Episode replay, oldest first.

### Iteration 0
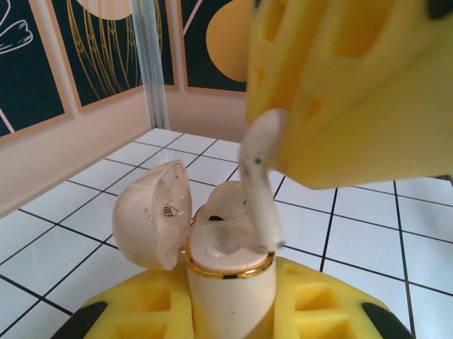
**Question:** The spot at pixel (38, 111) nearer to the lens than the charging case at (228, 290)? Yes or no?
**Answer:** no


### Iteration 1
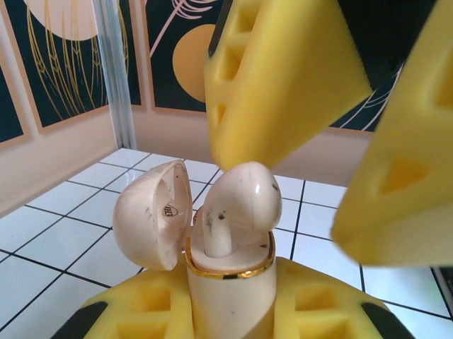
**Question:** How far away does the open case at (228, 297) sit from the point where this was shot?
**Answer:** around 2.3 in

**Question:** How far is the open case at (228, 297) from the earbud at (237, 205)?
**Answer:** around 0.8 in

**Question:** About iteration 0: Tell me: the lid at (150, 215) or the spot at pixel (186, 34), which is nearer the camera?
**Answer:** the lid at (150, 215)

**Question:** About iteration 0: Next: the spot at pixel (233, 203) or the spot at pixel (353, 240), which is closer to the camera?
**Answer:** the spot at pixel (233, 203)

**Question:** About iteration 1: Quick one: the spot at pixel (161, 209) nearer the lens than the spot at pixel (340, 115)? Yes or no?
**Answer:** yes

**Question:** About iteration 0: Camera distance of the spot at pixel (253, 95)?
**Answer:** around 2.8 in

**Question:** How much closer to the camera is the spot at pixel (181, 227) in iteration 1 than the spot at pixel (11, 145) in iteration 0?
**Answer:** 16.4 in

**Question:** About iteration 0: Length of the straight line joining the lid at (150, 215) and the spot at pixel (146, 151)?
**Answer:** around 24.5 in

